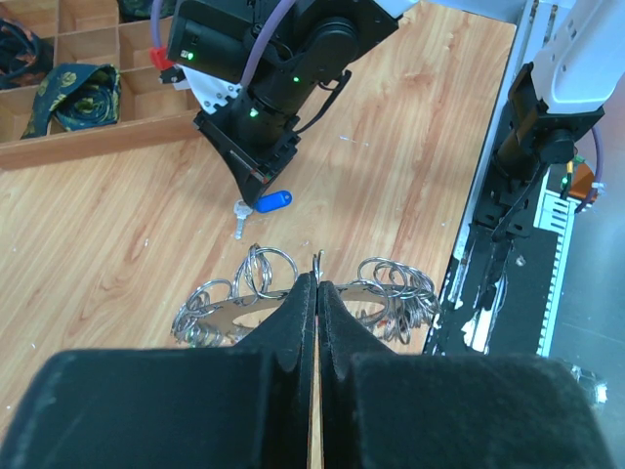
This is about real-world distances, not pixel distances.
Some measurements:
How far from the spot at pixel (465, 119) is the spot at pixel (353, 40)?
12.7 inches

Which of the spot at pixel (436, 342) and the spot at pixel (437, 64) is the camera farther from?
the spot at pixel (437, 64)

I want to know how far the spot at pixel (486, 257) is from the spot at pixel (436, 342).
4.8 inches

What distance separates the spot at pixel (17, 116) from the spot at pixel (468, 337)?
25.4 inches

Depth reading at the spot at pixel (17, 116)?
20.1 inches

the depth at the spot at pixel (486, 257)?
18.1 inches

For this image, determine the depth of the spot at pixel (465, 119).
20.8 inches

